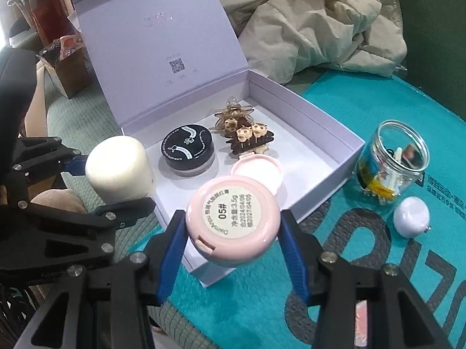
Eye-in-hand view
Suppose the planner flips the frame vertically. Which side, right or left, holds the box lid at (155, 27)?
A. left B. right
A

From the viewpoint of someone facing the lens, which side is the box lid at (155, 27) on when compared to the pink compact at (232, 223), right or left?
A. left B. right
B

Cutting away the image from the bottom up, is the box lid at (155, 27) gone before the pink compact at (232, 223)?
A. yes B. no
B

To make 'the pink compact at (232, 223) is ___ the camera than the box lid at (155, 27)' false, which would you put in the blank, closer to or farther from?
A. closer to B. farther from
B

